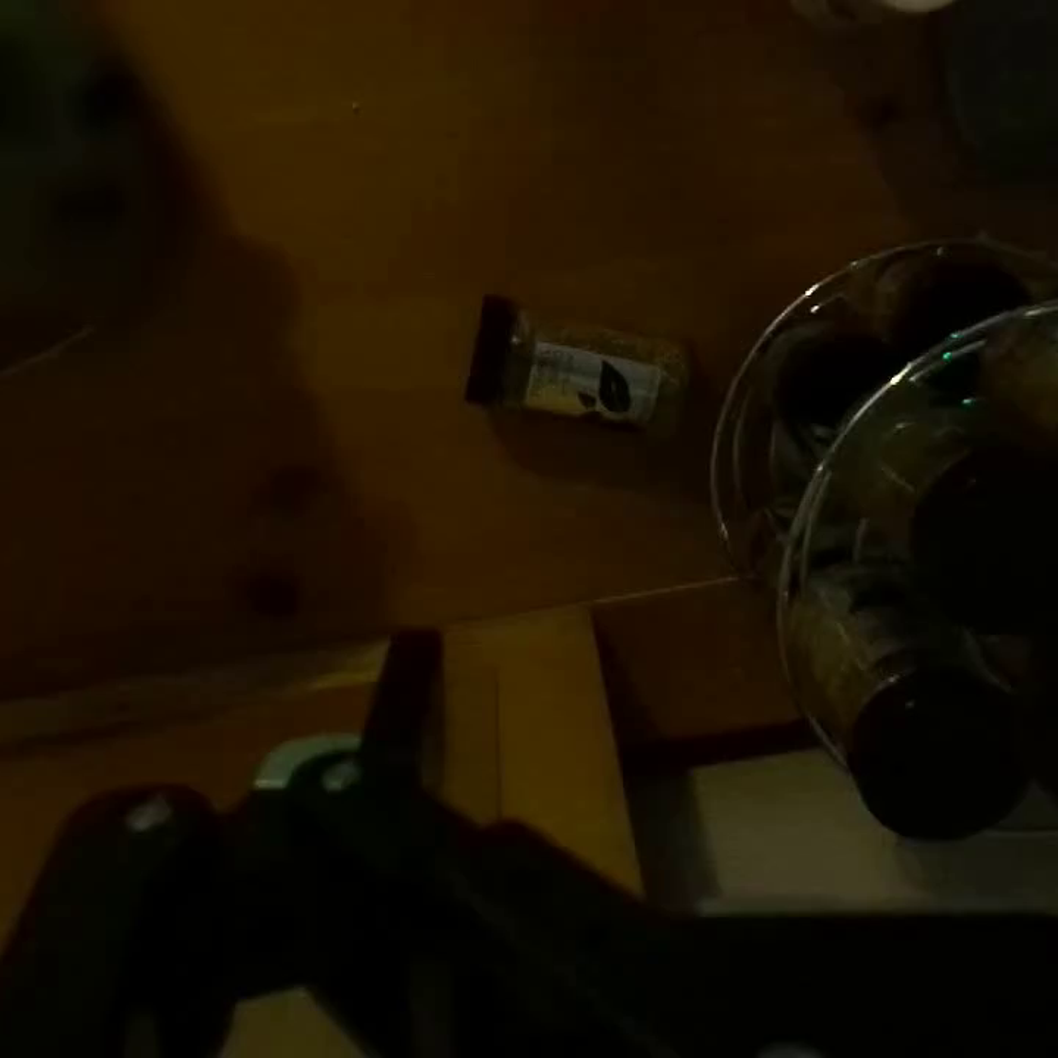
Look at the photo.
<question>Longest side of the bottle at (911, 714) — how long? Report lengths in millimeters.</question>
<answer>87</answer>
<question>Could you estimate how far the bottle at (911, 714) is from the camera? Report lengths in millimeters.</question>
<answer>279</answer>
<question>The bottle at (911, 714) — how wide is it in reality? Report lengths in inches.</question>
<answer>1.5</answer>
